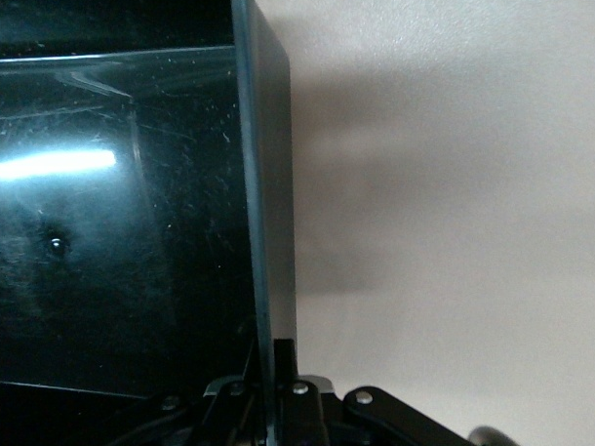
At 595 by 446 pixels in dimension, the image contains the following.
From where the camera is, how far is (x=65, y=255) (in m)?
0.251

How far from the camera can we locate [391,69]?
0.185 m

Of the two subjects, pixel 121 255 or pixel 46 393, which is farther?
pixel 46 393

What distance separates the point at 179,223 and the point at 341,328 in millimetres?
125

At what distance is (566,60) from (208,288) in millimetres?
229

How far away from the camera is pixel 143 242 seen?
24.1 centimetres

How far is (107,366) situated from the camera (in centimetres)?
27.5

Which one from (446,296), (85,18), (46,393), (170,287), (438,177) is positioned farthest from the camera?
(46,393)

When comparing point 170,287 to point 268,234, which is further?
point 170,287

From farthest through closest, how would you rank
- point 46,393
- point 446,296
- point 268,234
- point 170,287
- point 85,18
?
point 46,393, point 170,287, point 446,296, point 85,18, point 268,234

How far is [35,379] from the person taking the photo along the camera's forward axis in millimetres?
286

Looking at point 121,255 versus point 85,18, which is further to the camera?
point 121,255

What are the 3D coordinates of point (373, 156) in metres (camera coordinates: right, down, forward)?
(0.041, -0.036, 0.204)

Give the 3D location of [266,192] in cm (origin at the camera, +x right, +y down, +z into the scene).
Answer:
(-0.9, -0.9, 11.5)

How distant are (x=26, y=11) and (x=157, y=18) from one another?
53mm

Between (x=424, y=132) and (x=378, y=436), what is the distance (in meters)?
0.147

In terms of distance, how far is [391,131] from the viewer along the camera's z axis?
196 mm

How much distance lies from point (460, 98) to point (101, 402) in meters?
0.306

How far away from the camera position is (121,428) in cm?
9.8

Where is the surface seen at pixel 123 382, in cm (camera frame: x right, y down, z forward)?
(-12.8, 11.7, 27.7)

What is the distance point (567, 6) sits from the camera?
0.534 ft

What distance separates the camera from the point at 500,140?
188 millimetres

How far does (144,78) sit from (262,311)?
15.3 centimetres
